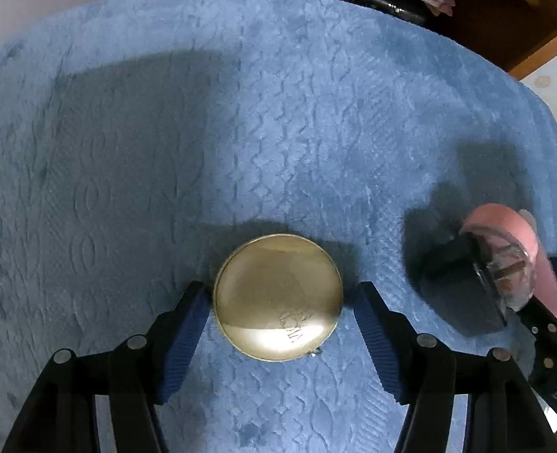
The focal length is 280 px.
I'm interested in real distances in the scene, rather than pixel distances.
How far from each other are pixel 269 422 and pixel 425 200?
137mm

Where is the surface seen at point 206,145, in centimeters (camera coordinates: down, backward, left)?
(-3.7, -11.8, 3.3)

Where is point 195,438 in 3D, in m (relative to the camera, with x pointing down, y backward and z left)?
(0.110, -0.105, 0.043)

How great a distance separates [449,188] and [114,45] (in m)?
0.213

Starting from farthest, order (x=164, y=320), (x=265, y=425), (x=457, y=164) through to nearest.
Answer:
(x=457, y=164) > (x=265, y=425) > (x=164, y=320)

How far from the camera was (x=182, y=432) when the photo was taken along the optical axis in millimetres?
105

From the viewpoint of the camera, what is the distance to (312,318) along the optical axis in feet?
0.338

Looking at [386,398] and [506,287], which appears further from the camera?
[386,398]

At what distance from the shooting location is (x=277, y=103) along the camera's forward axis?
0.405 feet

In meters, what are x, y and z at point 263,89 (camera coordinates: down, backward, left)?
(-0.067, -0.123, 0.007)

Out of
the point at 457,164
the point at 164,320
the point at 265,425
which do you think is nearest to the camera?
the point at 164,320

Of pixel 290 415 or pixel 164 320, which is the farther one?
pixel 290 415

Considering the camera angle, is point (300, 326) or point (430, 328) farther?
point (430, 328)

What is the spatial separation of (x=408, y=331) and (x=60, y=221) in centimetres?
16.0

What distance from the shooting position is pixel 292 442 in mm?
110

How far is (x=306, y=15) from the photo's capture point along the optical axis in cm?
13.1

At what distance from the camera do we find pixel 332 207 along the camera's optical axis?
0.122 m

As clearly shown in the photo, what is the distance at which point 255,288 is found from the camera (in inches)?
4.01

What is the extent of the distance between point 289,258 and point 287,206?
26 millimetres

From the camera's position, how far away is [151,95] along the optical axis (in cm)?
11.7

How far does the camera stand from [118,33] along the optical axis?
0.118 metres

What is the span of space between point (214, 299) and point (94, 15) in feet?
0.675

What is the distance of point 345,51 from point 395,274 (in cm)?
12.4
